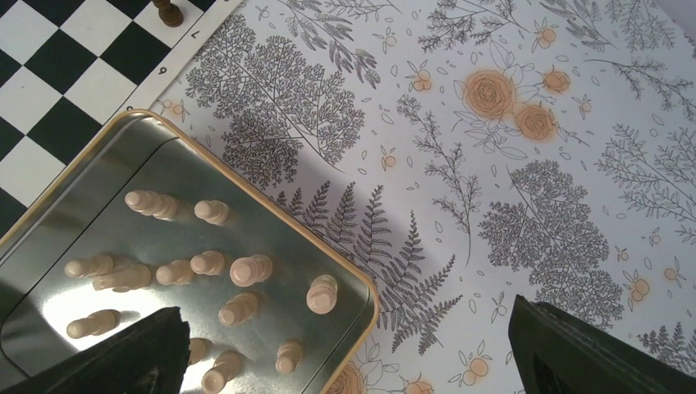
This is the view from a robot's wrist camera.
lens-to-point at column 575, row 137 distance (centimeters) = 26.4
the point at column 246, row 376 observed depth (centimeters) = 22.8
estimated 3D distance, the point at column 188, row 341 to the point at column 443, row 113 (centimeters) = 22.6
